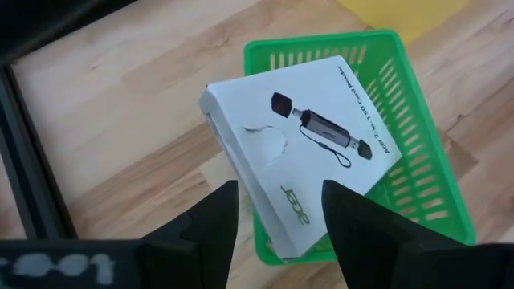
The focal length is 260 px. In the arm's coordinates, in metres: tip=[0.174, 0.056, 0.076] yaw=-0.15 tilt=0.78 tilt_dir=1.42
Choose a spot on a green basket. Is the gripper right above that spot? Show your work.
Green basket: at (418, 193)
Where the gripper would land: (281, 196)
Error right in the image ≈ 0.092 m
Error up in the image ≈ 0.014 m
Image right, in the arm's axes = (cos(yaw), sin(yaw)) = (cos(-0.15), sin(-0.15)) = (0.989, -0.149)
Image up, in the arm's axes = (-sin(yaw), cos(yaw)) = (0.149, 0.989)
Move = error right × image right + error up × image up = 0.092 × (0.989, -0.149) + 0.014 × (0.149, 0.989) = (0.093, 0.000) m
Goal = tip + move = (0.174, 0.056) + (0.093, 0.000) = (0.267, 0.056) m
Length of the move = √(0.093² + 0.000²) = 0.093 m
Lined up (within 0.02 m)? 0.093 ≥ 0.02, so no
